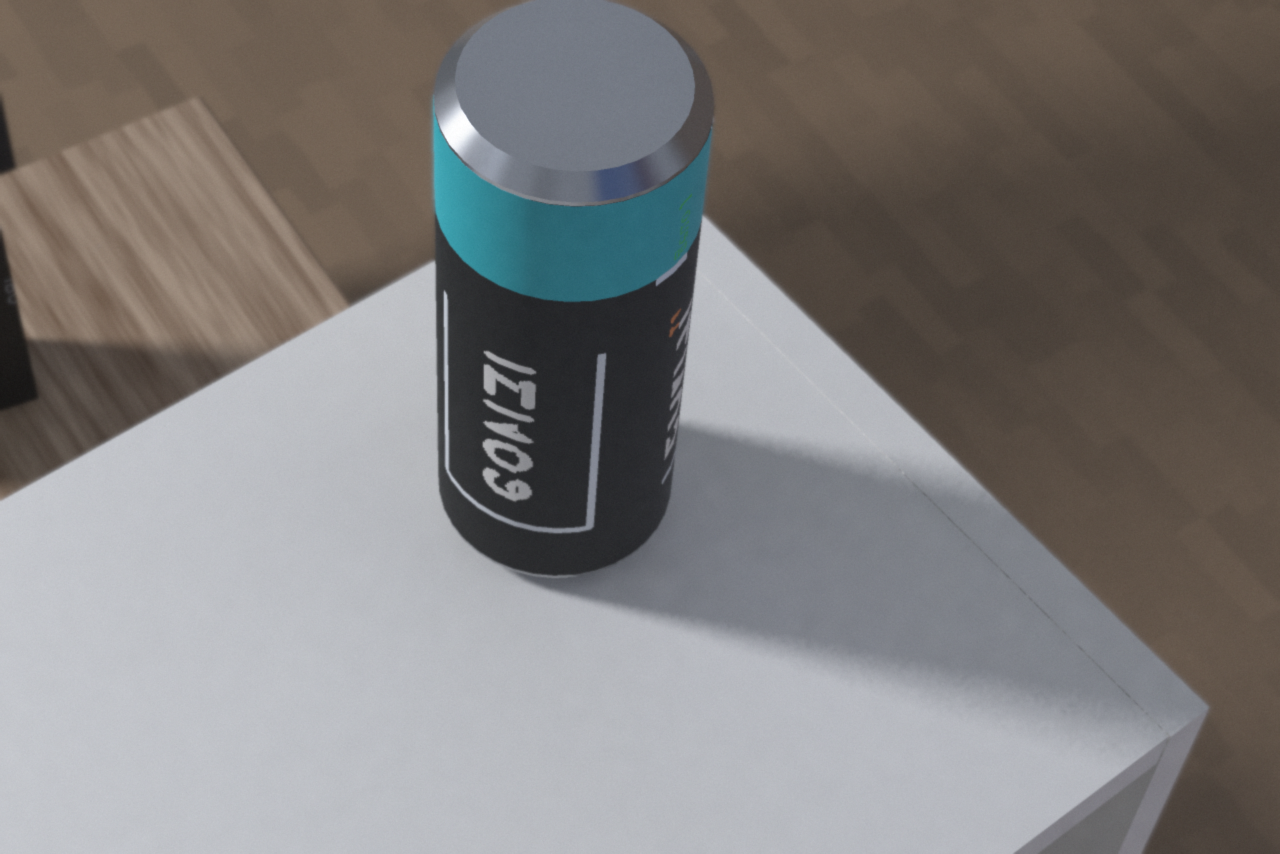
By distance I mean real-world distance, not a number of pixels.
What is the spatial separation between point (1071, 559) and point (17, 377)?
36.72 inches

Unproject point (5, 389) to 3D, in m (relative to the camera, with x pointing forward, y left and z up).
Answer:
(1.052, 0.260, 0.015)

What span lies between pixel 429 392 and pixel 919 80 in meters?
1.504

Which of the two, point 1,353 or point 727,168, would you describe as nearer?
point 1,353

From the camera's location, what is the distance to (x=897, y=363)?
1.884 meters

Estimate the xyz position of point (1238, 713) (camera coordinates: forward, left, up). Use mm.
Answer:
(1723, -402, -193)

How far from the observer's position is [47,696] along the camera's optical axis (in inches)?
21.60

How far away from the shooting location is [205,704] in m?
0.550

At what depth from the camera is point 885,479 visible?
59.5 cm

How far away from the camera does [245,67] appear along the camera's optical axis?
2023mm

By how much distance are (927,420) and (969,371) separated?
5.7 cm

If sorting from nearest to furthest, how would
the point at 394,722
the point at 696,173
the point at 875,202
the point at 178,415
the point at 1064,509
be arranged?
the point at 696,173 → the point at 394,722 → the point at 178,415 → the point at 1064,509 → the point at 875,202

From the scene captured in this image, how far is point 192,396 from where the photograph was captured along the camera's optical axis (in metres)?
0.598

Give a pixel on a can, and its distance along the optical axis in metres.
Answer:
[564, 277], 0.485 metres

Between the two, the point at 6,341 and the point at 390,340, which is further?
the point at 6,341

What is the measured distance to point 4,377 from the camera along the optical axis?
1.046m

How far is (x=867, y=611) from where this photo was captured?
22.56 inches

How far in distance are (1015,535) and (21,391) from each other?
1.911 feet
